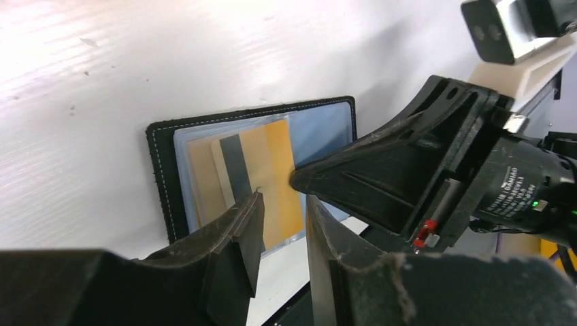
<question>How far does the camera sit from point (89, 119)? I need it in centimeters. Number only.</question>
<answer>13.8</answer>
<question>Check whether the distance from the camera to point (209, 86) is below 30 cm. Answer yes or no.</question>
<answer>Yes.</answer>
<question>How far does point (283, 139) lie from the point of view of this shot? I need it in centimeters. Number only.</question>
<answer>19.6</answer>
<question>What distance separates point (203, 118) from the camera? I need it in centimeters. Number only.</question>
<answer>16.7</answer>
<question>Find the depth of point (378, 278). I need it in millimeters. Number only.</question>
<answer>31</answer>
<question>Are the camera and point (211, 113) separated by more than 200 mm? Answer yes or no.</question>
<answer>No.</answer>
